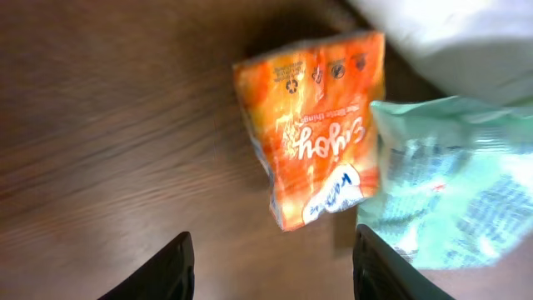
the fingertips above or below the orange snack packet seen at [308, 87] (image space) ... below
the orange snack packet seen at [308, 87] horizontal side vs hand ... right
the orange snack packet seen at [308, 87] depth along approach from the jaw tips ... 21 mm
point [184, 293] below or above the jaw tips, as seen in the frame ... below
